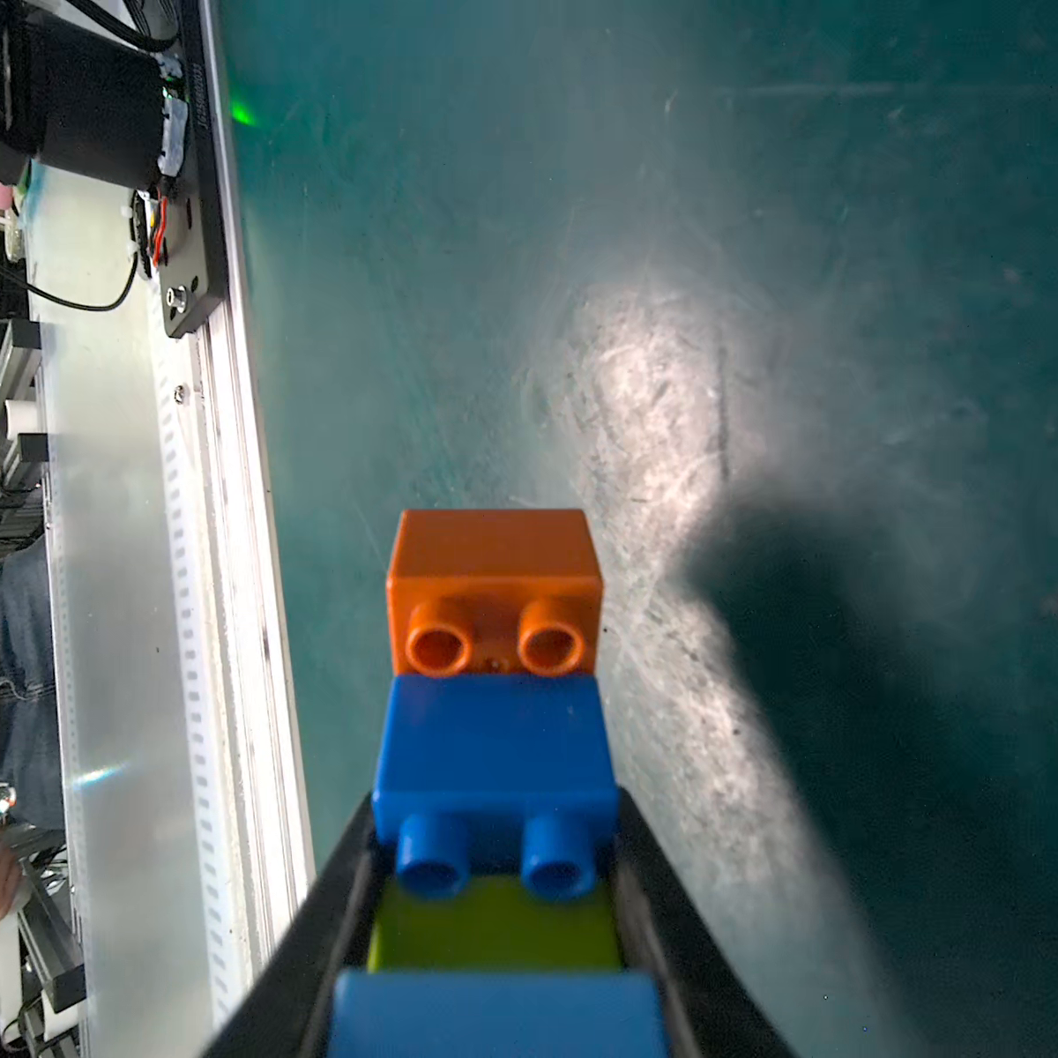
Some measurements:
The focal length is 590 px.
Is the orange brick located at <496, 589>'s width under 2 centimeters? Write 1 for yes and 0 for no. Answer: 0
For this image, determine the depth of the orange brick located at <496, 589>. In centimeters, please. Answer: 8.5 centimeters
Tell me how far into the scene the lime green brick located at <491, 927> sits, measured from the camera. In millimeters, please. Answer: 70 millimeters
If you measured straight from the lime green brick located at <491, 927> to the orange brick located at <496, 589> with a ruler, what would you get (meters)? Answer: 0.039 meters
